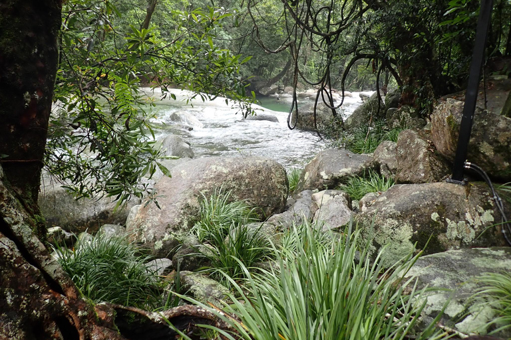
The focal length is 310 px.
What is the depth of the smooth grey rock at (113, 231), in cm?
441.6
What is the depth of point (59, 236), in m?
3.807
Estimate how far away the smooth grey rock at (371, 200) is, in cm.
403.9
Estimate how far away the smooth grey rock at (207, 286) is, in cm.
221.7
